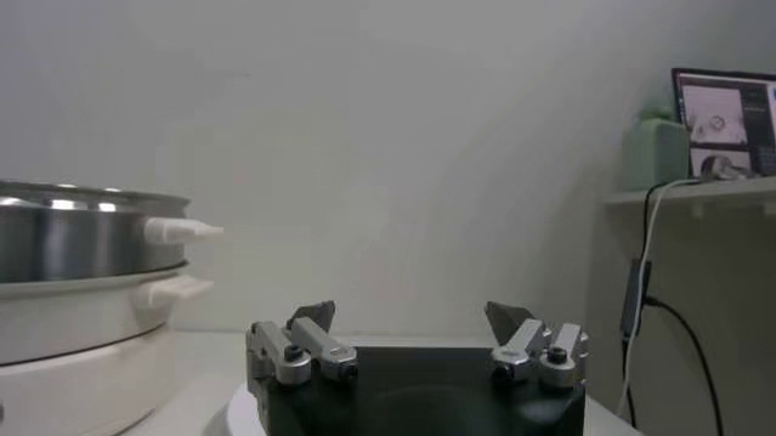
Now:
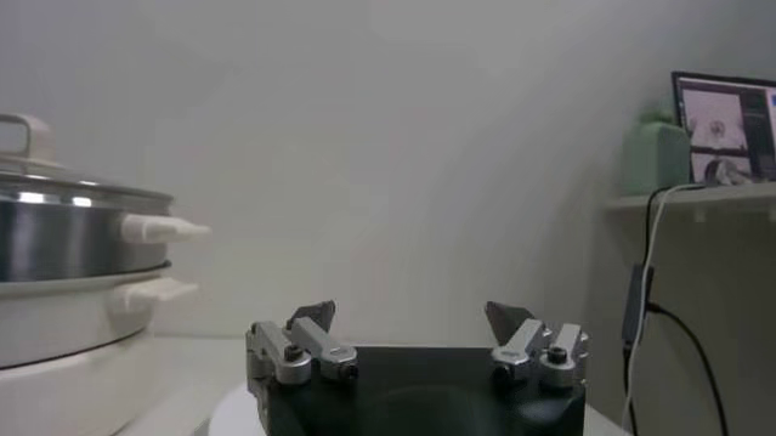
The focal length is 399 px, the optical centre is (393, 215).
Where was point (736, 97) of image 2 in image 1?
[737, 92]
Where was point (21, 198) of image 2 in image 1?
[53, 205]
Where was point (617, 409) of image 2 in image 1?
[615, 397]
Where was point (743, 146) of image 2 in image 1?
[743, 140]
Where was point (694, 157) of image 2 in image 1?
[693, 152]
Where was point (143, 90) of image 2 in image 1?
[155, 94]
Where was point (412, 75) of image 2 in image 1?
[414, 76]
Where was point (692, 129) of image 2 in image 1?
[692, 124]
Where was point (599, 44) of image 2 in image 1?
[599, 41]
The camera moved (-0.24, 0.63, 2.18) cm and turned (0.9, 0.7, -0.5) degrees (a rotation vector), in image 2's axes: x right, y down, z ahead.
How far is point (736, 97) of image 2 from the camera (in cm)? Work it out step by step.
Same point in image 1: (737, 92)
Lens distortion: small
Without the rotation = (737, 92) rotated by (-0.9, -0.7, 0.5) degrees = (728, 103)
Disparity in x = 728 - 736 = -8 px, too small to triangulate
Depth by eye ≈ 88.9 cm
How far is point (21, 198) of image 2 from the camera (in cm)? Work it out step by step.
Same point in image 1: (53, 205)
Lens distortion: small
Without the rotation = (53, 205) rotated by (-0.9, -0.7, 0.5) degrees = (45, 208)
Disparity in x = 45 - 21 = 24 px
Pixels from centre = 45 - 393 = -348 px
Depth = (focal length * move right - pixels from centre * move ahead) / disparity = (399 * (-0.24) - (-348) * 2.18) / 24 = (-95.76 - (-758.64)) / 24 = 662.88 / 24 = 27.6 cm
